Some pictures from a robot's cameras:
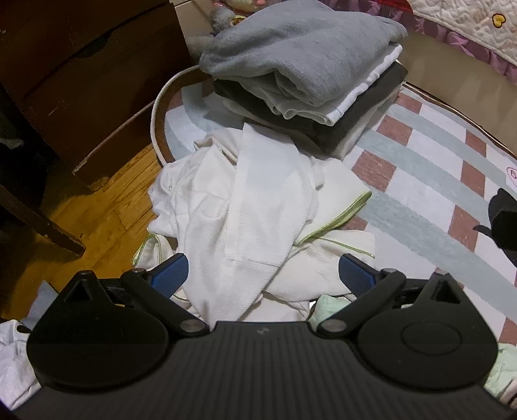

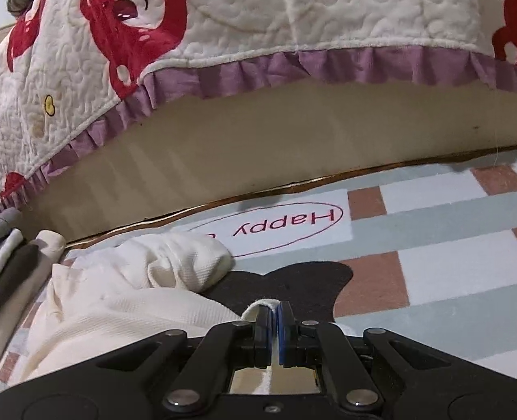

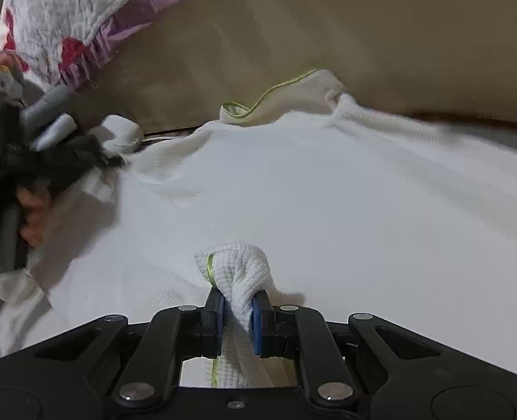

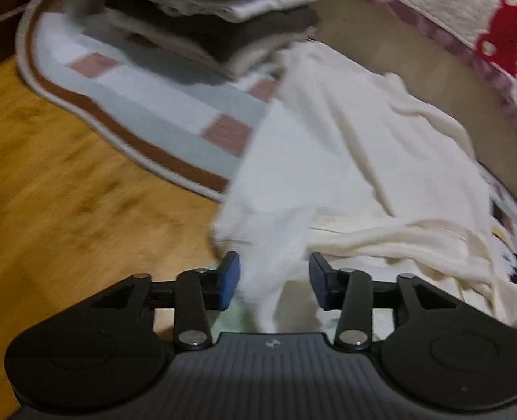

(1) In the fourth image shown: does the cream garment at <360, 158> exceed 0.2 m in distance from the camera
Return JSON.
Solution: {"answer": true}
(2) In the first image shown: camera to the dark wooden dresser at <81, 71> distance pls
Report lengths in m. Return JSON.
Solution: {"answer_m": 0.270}
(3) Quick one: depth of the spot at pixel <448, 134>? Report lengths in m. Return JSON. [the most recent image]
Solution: {"answer_m": 0.464}
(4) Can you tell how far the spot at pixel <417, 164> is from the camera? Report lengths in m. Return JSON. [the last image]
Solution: {"answer_m": 0.357}
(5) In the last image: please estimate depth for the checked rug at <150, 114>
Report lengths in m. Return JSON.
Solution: {"answer_m": 0.262}
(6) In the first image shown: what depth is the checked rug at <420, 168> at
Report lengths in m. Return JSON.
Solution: {"answer_m": 0.379}
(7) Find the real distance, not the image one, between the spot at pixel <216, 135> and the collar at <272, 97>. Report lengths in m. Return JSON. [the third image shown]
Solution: {"answer_m": 0.078}
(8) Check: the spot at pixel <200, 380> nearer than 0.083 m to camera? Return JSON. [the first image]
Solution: {"answer": true}
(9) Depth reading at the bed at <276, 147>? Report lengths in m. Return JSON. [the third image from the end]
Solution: {"answer_m": 0.433}
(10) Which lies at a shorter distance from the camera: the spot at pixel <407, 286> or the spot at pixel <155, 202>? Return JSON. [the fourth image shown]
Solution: {"answer": "spot at pixel <407, 286>"}
